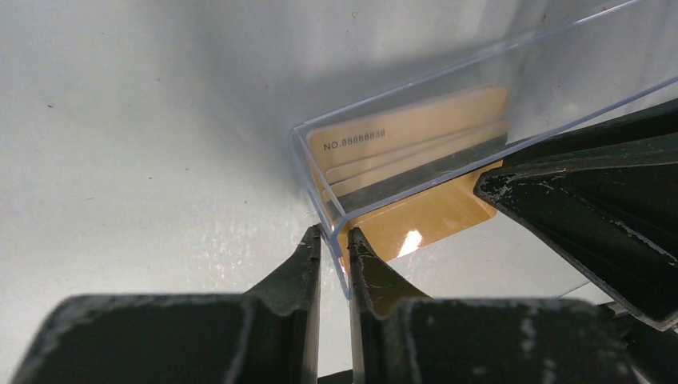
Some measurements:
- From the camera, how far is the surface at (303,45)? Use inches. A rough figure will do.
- 5 inches
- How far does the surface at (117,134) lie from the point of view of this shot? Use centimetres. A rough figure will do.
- 11 centimetres
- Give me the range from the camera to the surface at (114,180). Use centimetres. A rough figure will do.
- 12 centimetres
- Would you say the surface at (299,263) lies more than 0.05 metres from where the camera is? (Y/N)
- Y
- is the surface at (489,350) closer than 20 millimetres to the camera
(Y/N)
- N
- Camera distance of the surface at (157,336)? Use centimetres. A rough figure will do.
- 3 centimetres
